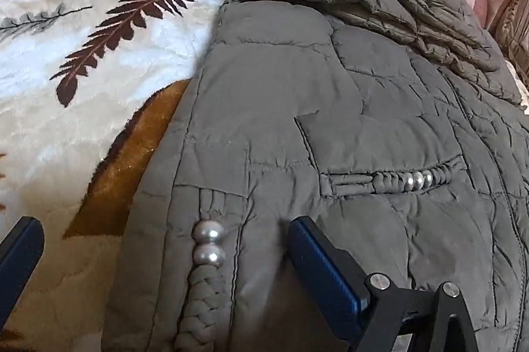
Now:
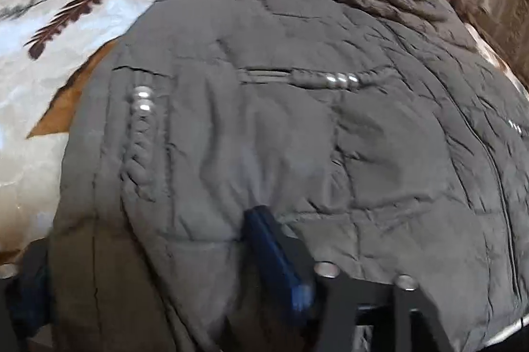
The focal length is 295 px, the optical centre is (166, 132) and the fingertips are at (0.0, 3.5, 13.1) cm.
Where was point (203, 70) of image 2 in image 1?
[281, 183]
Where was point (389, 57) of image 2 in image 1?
[457, 137]
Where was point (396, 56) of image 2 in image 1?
[463, 136]
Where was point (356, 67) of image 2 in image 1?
[430, 158]
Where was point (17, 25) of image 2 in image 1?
[42, 44]
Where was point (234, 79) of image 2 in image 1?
[315, 192]
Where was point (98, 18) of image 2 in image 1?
[143, 50]
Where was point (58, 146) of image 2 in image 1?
[104, 256]
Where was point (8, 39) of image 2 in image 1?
[31, 66]
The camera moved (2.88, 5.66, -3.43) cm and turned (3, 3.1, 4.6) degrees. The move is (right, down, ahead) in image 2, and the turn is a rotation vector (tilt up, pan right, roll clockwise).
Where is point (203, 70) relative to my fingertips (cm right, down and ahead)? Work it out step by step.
Same point in image 1: (281, 183)
Lens distortion: small
Corrected for the turn = (281, 183) rotated by (-3, -3.1, -4.6) degrees = (268, 189)
Parallax in y = 189 − 70 = 119 px
Pixels from centre = 189 − 132 = 57 px
Depth = (focal length × move down − pixels from centre × move ahead) / parallax = (295 × 5.66 − 57 × (-3.43)) / 119 = (1669.7 − (-195.51)) / 119 = 1865.21 / 119 = 15.7 cm
Right of the camera = (x − centre x) × depth / focal length = (203 − 166) × 15.7 / 295 = 2.0 cm
Down from the camera = (y − centre y) × depth / focal length = (70 − 132) × 15.7 / 295 = -3.3 cm
Offset = (right, down, depth) − fingertips = (2.0, -3.3, 15.7) − (0.0, 3.5, 13.1) = (2.0, -6.8, 2.6) cm
Is that point where the fingertips would close? no
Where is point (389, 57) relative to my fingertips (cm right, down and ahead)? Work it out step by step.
Same point in image 1: (457, 137)
Lens distortion: too large to triangulate
Estimated depth ≈ 18.8 cm
Right of the camera ≈ 18.6 cm
Down from the camera ≈ -6.3 cm
Offset = (right, down, depth) − fingertips = (18.6, -6.3, 18.8) − (0.0, 3.5, 13.1) = (18.6, -9.8, 5.7) cm
Is that point where the fingertips would close? no
